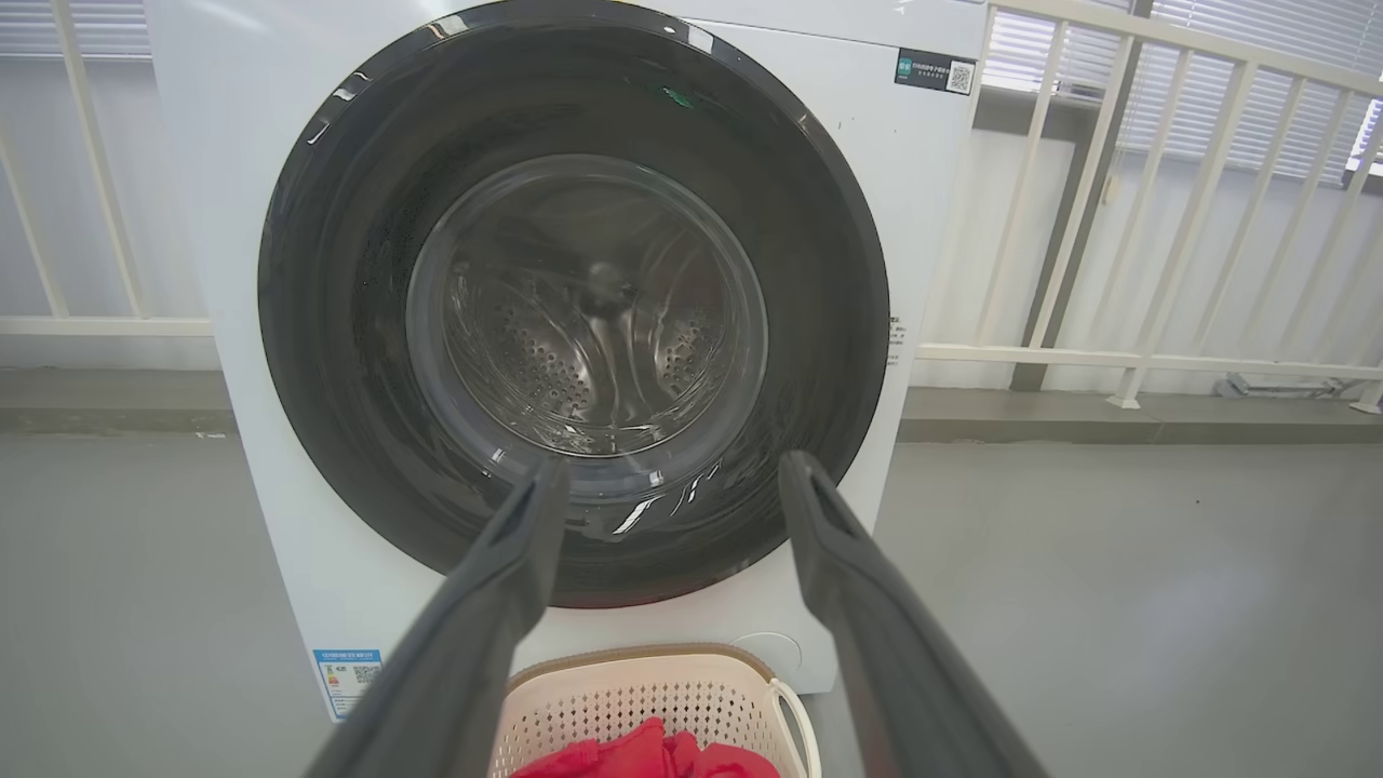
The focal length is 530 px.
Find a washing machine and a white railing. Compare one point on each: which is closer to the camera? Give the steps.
Washing machine: at (564, 214), depth ≈ 42.5 cm
White railing: at (1154, 354), depth ≈ 165.0 cm
Depths: 42.5 < 165.0
Answer: washing machine
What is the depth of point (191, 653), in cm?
68.3
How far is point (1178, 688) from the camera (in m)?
0.73
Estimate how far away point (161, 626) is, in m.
0.72
